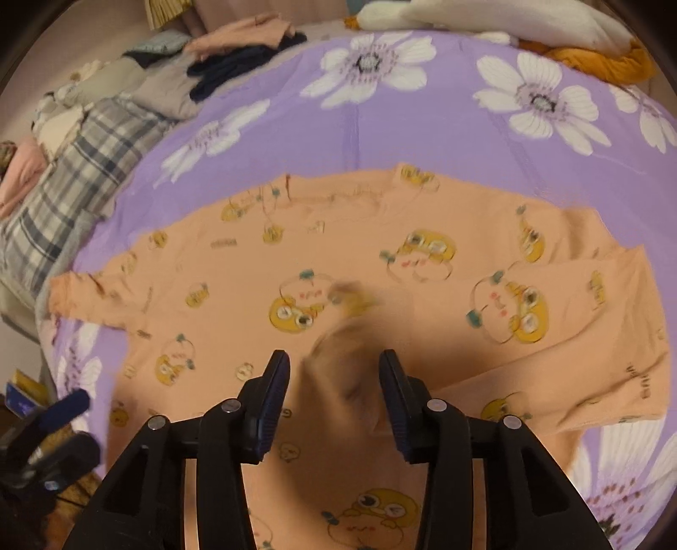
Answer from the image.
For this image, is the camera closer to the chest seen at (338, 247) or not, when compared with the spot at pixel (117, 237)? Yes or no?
Yes
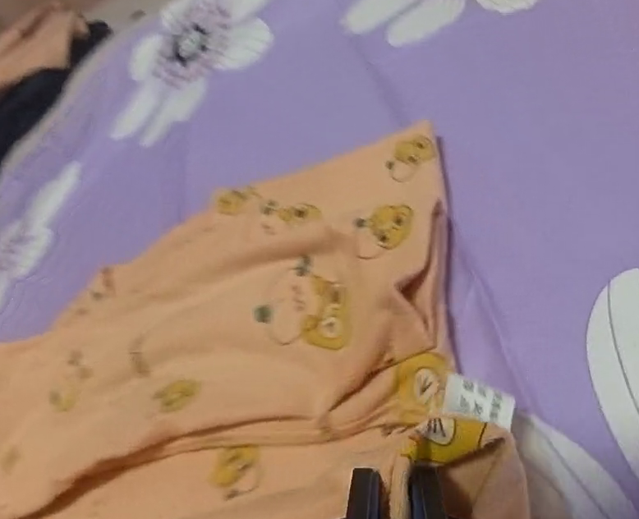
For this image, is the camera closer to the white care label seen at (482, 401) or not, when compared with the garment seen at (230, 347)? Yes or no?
Yes
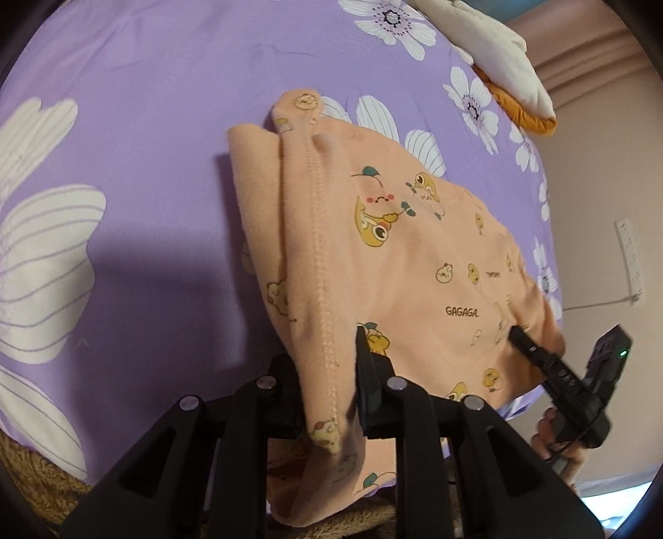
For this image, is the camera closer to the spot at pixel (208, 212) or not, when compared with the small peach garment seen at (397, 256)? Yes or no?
Yes
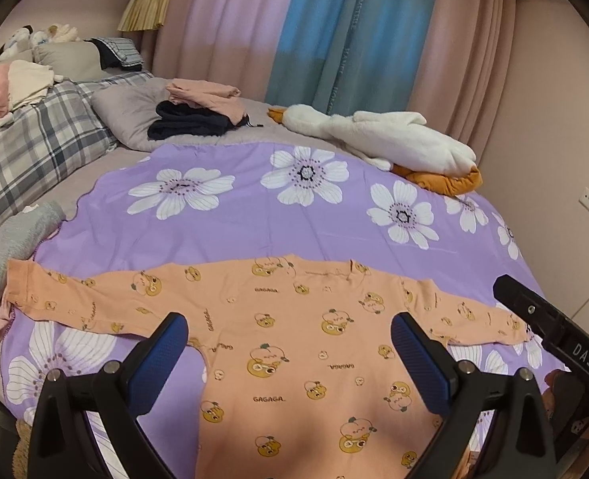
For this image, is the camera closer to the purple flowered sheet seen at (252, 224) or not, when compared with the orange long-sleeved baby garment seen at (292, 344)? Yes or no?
No
